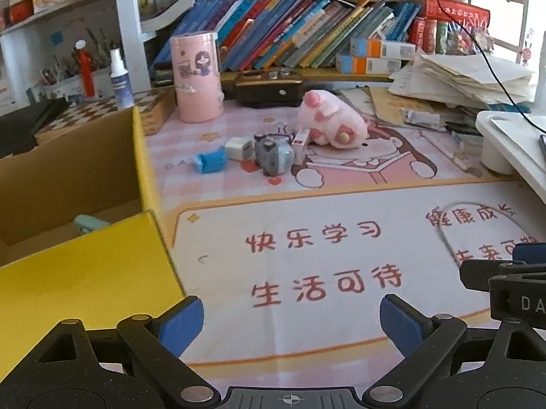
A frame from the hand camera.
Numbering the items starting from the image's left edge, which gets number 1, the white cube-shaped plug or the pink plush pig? the white cube-shaped plug
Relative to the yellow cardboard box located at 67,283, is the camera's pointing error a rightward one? yes
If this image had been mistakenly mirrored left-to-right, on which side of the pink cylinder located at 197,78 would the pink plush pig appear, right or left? left
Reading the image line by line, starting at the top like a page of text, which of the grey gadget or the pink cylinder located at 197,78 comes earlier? the pink cylinder
